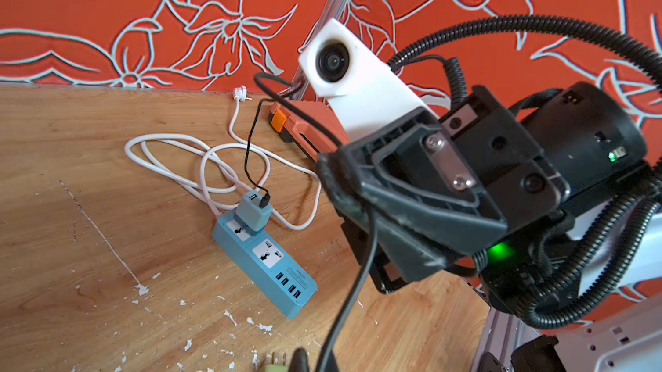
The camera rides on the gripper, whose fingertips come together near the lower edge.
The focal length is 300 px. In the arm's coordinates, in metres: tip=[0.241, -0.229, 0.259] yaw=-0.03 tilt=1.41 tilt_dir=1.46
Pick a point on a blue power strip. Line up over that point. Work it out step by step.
Blue power strip: at (252, 249)
Where the gripper would land: below the image
Offset right in the image ≈ 0.014 m
Offset up in the image ≈ 0.225 m
Image right, in the arm's axes = (cos(yaw), sin(yaw)) = (cos(-0.03), sin(-0.03)) = (1.000, -0.030)
Image up, in the arm's axes = (-sin(yaw), cos(yaw)) = (0.030, 1.000)
Move = offset right * image right + offset up * image up = 0.014 * (1.000, -0.030) + 0.225 * (0.030, 1.000) = (0.021, 0.225) m
Goal = tip + move = (0.241, -0.229) + (0.021, 0.225) = (0.262, -0.004) m
Distance to move = sqrt(0.021^2 + 0.225^2) = 0.226 m
Lined up before the move (within 0.02 m)? 0.226 >= 0.02, so no
